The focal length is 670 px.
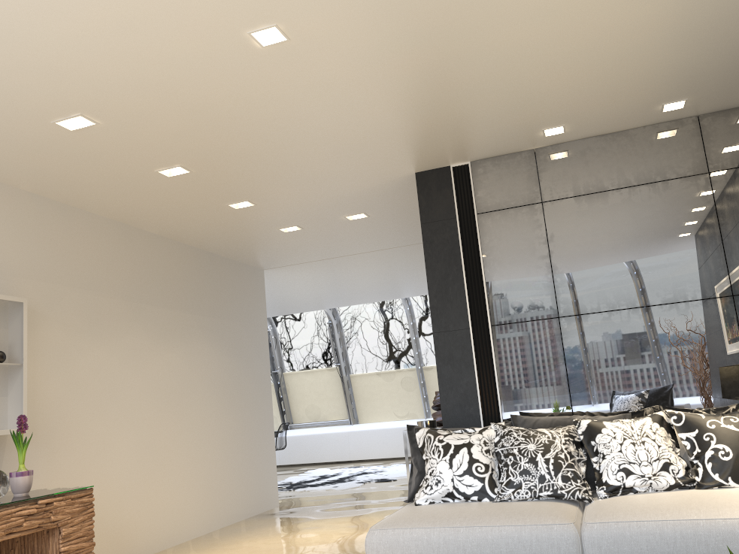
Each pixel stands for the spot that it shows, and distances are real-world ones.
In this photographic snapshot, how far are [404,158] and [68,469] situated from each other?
11.3 feet

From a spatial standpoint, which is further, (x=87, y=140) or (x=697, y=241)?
(x=697, y=241)

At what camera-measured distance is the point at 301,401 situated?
14.0m

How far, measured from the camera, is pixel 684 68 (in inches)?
159

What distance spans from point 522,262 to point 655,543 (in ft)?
7.52

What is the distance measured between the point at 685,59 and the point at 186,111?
295 centimetres

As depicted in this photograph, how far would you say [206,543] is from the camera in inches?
235

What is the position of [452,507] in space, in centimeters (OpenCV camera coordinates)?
(49, 135, 392)

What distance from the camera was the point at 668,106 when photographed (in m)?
4.57

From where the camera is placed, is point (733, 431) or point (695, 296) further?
point (695, 296)

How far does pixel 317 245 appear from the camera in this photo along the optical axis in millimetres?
7496

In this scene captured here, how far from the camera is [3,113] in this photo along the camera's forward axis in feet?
12.4

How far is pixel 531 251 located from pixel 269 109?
2.22 meters

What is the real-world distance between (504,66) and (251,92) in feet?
4.75

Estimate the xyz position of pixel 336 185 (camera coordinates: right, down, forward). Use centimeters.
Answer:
(-27, -76, 554)

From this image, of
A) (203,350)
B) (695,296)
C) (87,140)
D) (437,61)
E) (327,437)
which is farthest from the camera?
(327,437)

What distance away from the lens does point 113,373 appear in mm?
5594

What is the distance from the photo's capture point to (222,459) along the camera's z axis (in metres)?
6.96

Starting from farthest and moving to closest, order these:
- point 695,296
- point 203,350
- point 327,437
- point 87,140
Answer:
point 327,437 > point 203,350 > point 695,296 > point 87,140

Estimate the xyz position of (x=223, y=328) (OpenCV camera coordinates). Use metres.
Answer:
(-1.62, 0.57, 7.37)

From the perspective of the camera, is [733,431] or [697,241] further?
[697,241]

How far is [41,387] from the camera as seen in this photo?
486cm

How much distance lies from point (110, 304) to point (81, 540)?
2220 mm
